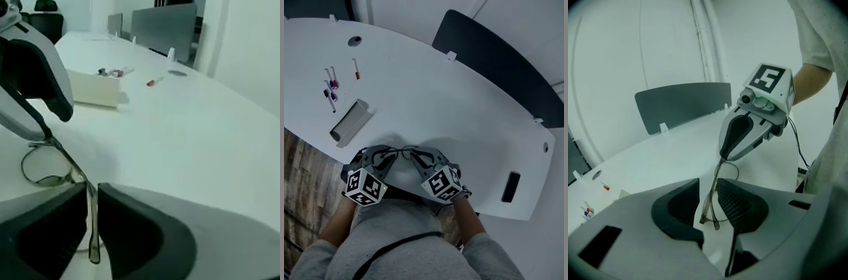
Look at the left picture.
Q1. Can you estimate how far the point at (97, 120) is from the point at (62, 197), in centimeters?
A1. Just about 18.3 cm.

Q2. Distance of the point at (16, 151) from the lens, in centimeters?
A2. It's 17.3 cm away.

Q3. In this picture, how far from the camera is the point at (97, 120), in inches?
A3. That's 10.2 in.

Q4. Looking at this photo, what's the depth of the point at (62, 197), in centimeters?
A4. Around 9.0 cm.

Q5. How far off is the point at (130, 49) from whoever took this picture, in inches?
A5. It's 34.6 in away.

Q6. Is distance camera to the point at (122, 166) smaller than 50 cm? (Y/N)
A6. Y.

